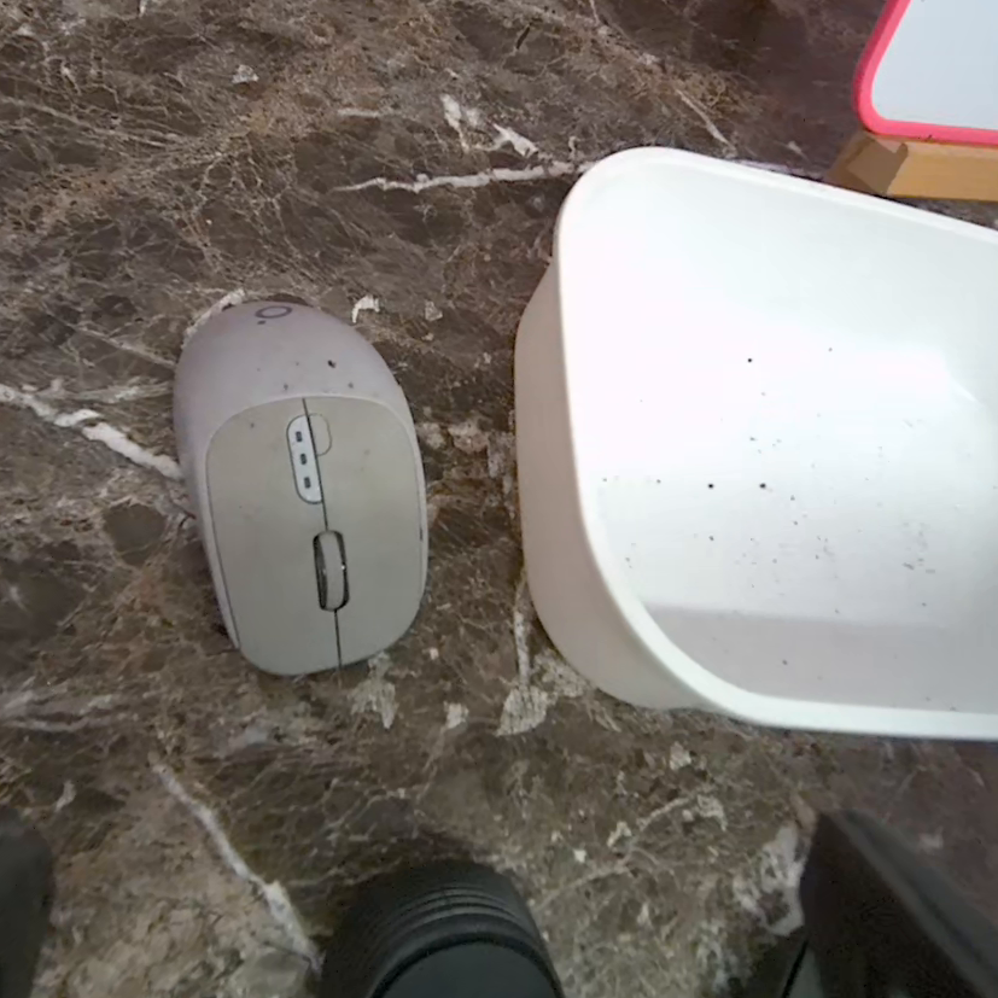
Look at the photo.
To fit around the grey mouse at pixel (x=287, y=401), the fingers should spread 60 mm.
